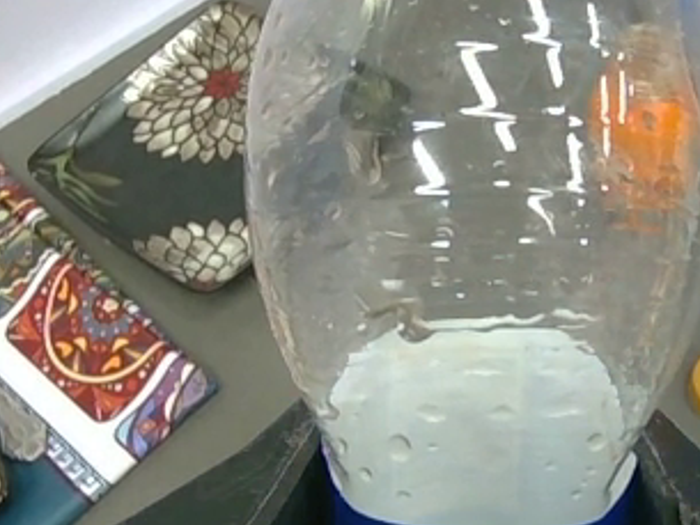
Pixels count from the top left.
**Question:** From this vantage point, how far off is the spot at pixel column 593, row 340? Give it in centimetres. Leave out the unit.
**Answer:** 8.5

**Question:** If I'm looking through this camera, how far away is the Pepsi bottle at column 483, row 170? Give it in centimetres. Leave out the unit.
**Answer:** 8.2

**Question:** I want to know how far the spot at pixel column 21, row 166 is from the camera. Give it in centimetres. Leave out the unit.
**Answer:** 65.6

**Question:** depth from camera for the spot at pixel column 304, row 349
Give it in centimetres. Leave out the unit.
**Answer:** 9.3

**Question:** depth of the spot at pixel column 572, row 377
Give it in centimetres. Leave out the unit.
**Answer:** 8.5

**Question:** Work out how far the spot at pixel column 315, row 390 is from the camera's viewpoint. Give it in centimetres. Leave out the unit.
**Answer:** 9.4

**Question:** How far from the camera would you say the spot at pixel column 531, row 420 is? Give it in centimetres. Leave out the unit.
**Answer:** 8.5

